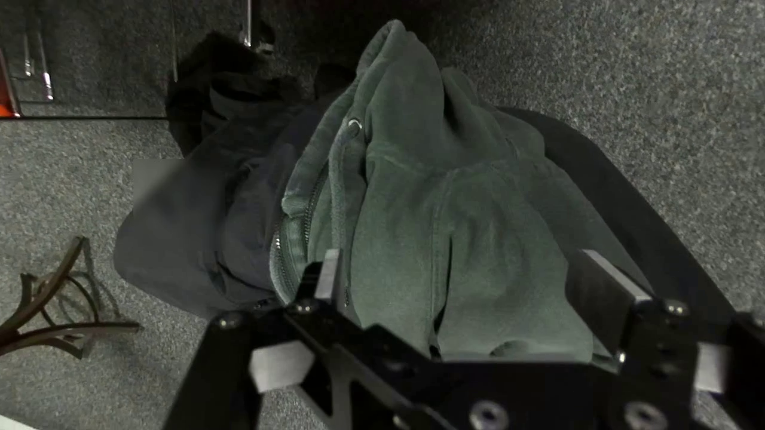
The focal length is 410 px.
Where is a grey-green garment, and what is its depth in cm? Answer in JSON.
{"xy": [444, 205], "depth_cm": 26.6}
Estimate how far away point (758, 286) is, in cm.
91.1
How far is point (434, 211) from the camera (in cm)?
26.6
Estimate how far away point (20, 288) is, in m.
1.602
